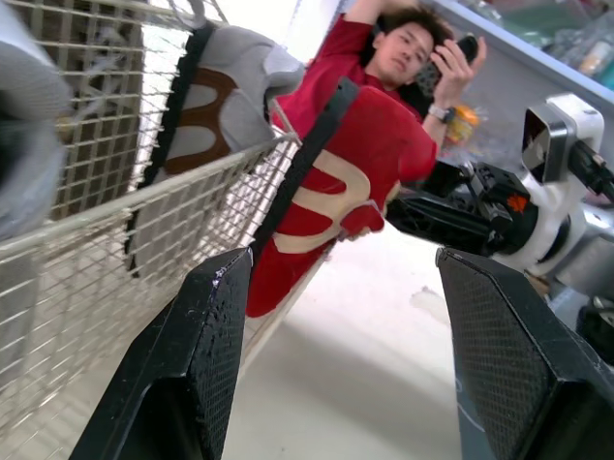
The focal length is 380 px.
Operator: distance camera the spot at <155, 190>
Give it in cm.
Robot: 16.9 cm.
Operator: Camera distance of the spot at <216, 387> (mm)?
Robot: 70 mm.
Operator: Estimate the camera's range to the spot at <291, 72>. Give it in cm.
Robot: 22.4 cm.
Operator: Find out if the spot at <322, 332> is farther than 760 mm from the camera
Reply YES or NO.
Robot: NO.
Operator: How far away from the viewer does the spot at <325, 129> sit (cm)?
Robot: 20.2 cm.
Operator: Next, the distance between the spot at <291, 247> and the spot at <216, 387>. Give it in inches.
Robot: 6.1 in.
